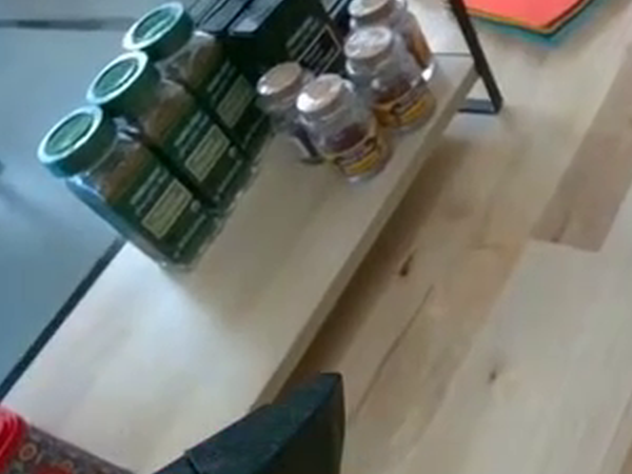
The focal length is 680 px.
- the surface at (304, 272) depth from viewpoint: 16.1 inches
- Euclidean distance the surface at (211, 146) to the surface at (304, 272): 4.4 inches
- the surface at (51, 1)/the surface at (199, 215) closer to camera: the surface at (199, 215)
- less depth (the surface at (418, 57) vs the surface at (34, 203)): the surface at (418, 57)
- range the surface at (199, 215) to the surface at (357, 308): 4.7 inches
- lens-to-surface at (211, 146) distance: 18.2 inches
